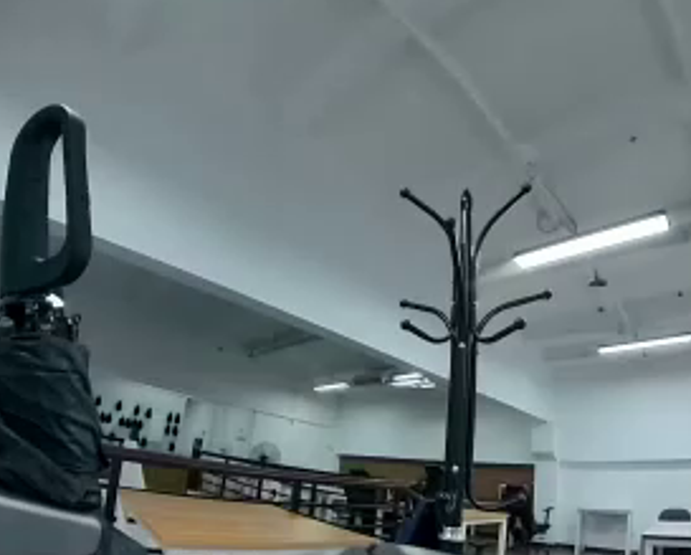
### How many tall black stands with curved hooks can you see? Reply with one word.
One

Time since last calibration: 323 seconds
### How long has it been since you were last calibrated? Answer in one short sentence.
It has been 323 seconds since my last calibration.

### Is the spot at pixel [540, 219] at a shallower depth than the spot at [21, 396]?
no

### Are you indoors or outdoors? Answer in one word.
Indoors

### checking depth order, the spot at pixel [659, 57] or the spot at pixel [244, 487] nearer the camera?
spot at pixel [659, 57]

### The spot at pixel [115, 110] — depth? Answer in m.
2.69

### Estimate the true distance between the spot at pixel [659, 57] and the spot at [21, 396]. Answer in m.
3.47

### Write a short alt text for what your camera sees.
A black coat stand rises toward the pale ceiling of a large room with long lights and a wooden tabletop.

